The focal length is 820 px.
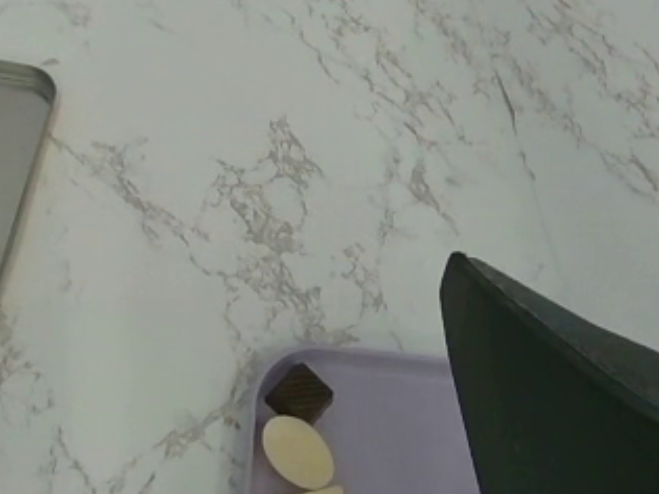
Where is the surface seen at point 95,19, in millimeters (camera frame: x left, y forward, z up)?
(154, 518, 150)

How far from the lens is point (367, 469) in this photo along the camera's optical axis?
42.6 cm

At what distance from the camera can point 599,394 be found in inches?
3.77

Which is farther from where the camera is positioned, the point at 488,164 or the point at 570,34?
the point at 570,34

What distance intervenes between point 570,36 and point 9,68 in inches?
15.02

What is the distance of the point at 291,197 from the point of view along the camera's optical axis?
0.49 metres

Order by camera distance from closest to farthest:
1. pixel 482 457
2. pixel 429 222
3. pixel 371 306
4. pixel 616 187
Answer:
pixel 482 457
pixel 371 306
pixel 429 222
pixel 616 187

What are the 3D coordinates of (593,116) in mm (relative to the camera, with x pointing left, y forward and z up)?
(-171, 560, 87)

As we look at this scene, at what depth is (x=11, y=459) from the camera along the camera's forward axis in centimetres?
39.4

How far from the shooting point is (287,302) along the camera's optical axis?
1.508ft

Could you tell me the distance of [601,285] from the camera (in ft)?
1.65

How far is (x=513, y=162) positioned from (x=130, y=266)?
0.25 metres

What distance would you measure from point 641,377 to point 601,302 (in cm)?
42.0

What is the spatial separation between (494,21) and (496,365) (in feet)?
1.62

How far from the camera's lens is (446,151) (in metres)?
0.53

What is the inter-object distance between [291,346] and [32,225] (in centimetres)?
16.0

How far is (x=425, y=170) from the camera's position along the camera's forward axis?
515mm

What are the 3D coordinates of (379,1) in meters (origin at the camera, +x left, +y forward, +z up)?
(-0.034, 0.570, 0.171)

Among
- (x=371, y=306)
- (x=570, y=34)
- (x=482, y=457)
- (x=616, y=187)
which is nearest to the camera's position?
(x=482, y=457)

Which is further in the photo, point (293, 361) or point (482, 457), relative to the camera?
point (293, 361)

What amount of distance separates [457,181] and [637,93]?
155mm

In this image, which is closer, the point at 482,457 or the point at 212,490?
the point at 482,457

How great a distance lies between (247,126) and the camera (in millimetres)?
504
